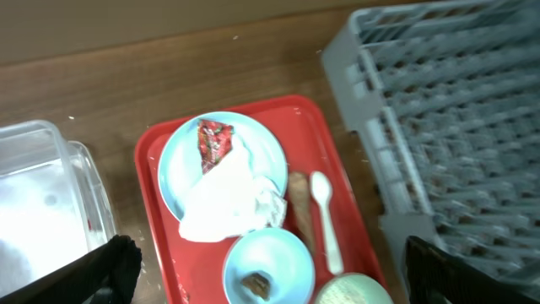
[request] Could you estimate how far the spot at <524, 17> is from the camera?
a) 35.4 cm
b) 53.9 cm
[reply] b
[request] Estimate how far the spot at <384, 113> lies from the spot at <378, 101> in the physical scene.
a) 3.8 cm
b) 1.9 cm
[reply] b
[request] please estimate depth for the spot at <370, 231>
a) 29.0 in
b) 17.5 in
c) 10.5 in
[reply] b
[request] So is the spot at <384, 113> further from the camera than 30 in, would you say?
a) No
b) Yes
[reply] a
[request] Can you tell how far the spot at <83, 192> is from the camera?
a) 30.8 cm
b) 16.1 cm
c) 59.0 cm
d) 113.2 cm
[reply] a
